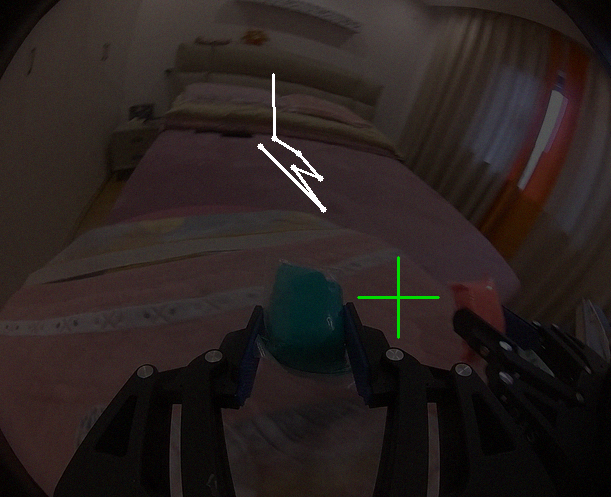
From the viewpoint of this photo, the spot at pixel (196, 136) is 102.5 cm away.
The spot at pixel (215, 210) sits 28.2 cm from the camera.
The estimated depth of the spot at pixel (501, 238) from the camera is 137.2 cm.
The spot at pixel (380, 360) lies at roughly 7.1 cm from the camera.
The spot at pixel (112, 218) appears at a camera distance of 47.7 cm.
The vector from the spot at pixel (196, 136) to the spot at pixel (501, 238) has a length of 218.1 cm.
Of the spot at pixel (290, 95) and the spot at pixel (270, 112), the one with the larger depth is the spot at pixel (290, 95).
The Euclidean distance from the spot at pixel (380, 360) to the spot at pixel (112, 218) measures 70.1 cm.
